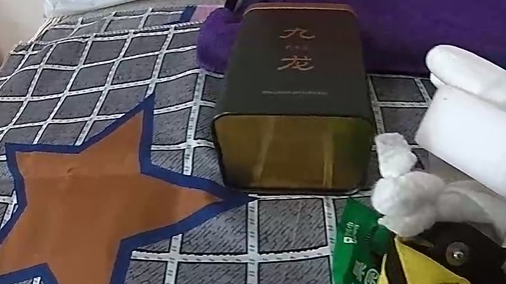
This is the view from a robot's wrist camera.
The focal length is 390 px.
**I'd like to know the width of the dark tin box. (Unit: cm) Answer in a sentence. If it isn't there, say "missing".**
To grasp the dark tin box, the gripper must open about 7.5 cm.

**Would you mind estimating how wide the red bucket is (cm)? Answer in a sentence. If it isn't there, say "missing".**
missing

